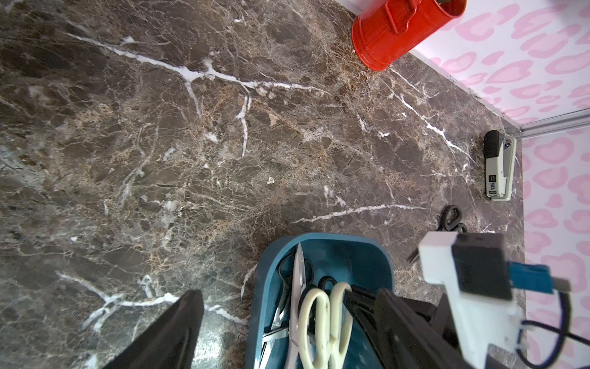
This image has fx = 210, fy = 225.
The grey stapler located at [498, 166] has a depth from the camera of 46.6cm.
The cream-white scissors located at [318, 319] have a depth from the camera of 21.7cm.
The red pen cup located at [399, 32] has a depth from the camera of 27.6cm.
The point at [451, 243] has a depth from the camera of 14.0cm.
The point at [123, 45] has a depth from the camera of 20.3cm.
